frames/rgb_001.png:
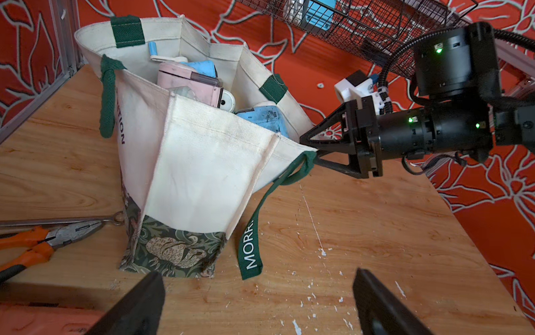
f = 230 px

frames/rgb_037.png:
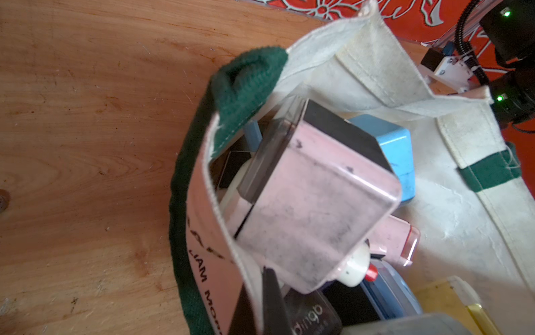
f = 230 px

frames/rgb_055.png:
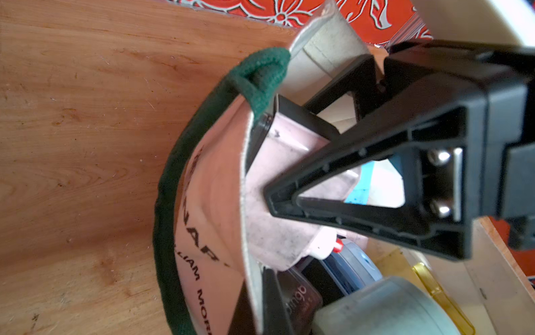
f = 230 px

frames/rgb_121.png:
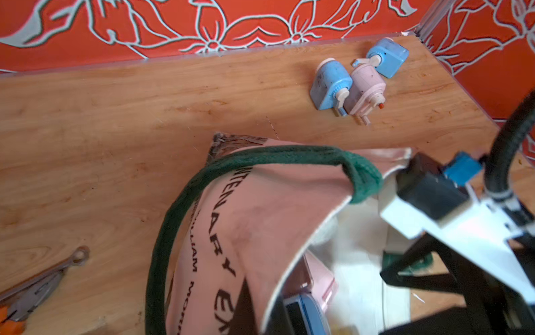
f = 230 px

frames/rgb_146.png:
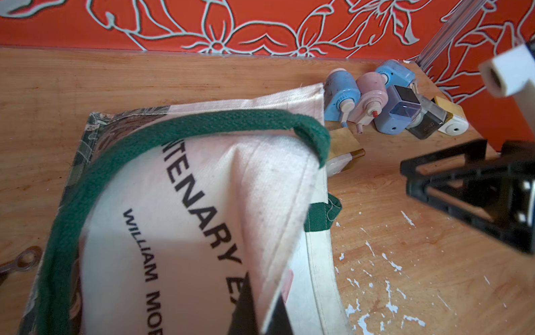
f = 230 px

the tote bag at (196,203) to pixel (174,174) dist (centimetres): 2.2
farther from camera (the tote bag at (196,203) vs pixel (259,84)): pixel (259,84)
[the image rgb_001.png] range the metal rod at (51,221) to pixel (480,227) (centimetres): 106.8
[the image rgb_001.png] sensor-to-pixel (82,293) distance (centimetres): 26.5
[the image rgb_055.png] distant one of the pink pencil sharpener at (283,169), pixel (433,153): pink pencil sharpener at (283,169)
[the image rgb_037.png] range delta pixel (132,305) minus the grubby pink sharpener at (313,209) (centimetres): 11.5
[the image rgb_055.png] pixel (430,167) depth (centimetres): 10.1
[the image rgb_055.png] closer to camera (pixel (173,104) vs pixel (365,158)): pixel (365,158)
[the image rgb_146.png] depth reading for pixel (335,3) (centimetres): 51.7
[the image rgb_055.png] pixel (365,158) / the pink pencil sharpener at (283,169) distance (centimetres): 4.1
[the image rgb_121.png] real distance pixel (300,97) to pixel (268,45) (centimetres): 18.1
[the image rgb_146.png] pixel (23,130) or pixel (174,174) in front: pixel (174,174)
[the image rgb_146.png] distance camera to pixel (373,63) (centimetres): 65.8
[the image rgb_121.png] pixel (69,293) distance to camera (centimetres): 29.1
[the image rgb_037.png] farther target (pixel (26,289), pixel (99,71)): pixel (99,71)
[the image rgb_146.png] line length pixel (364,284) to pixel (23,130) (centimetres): 52.2
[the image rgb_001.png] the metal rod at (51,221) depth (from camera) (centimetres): 28.6
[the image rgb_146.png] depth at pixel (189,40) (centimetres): 47.4
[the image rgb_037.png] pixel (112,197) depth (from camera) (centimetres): 23.7
